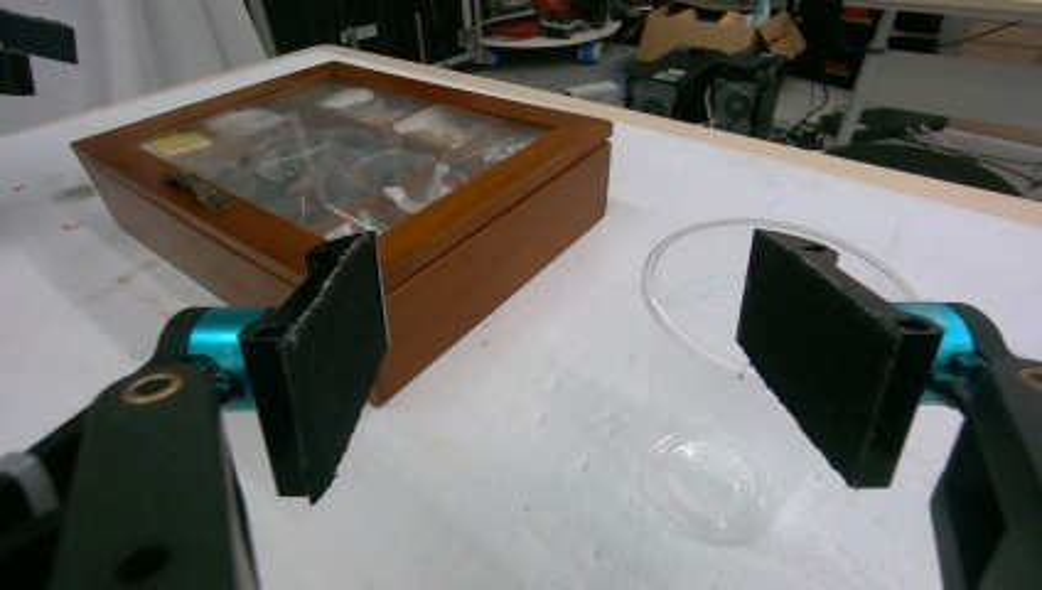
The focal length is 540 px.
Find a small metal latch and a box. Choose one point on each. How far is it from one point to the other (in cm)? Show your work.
Small metal latch: pixel (183, 178), depth: about 26.6 cm
Box: pixel (337, 151), depth: about 31.5 cm
Difference across the image: about 6.7 cm
Depth difference = 31.5 - 26.6 = 4.9 cm
Straight-line distance = sqrt(difference across the image^2 + depth difference^2) = sqrt(6.7^2 + 4.9^2) = 8.3 cm
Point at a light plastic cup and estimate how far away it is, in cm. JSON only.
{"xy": [733, 458], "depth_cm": 20.3}
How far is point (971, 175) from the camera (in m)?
0.83
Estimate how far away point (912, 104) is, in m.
1.46
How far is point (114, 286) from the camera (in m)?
0.30
